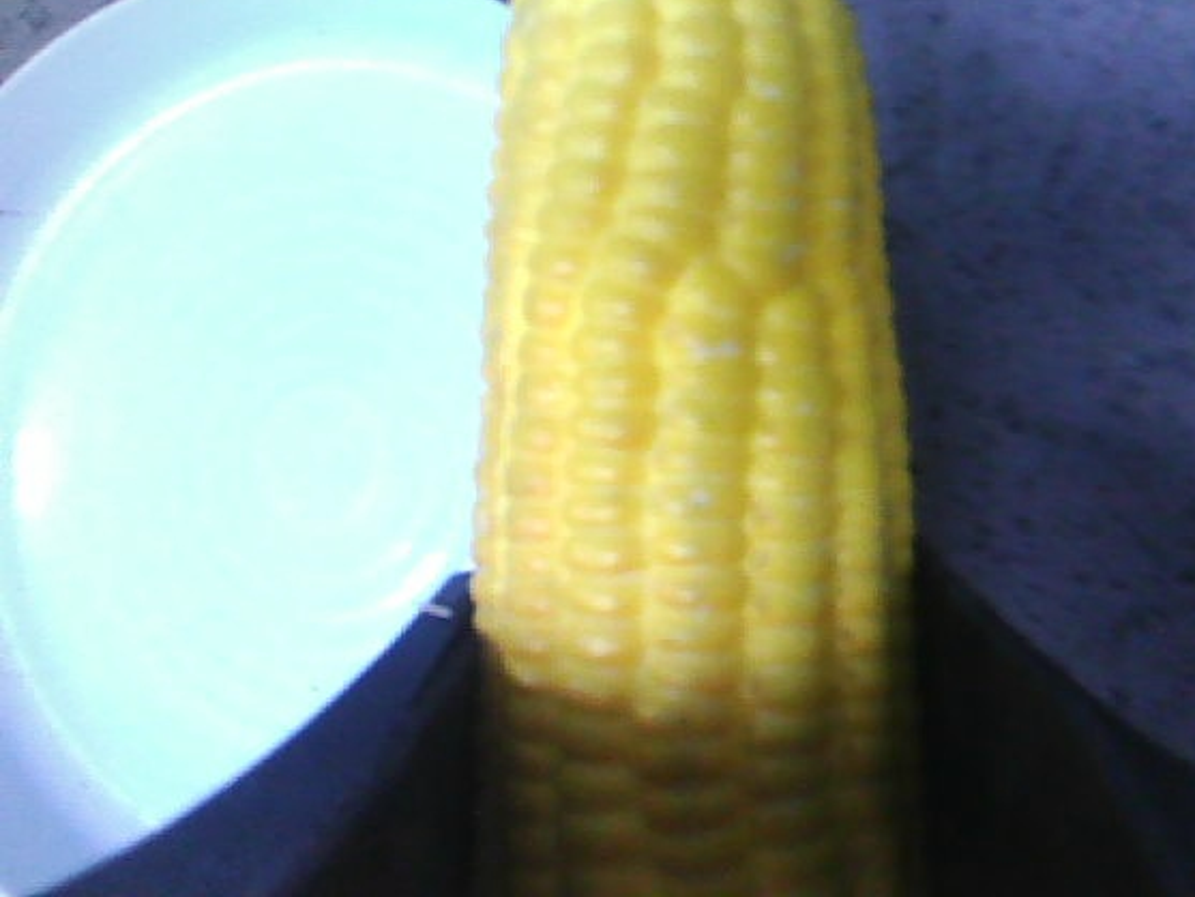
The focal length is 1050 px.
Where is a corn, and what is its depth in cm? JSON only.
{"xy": [687, 406], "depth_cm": 9.7}
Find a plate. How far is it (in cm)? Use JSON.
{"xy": [217, 385], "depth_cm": 21.2}
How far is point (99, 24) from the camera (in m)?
0.203
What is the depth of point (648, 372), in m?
0.098
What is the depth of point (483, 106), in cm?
20.0
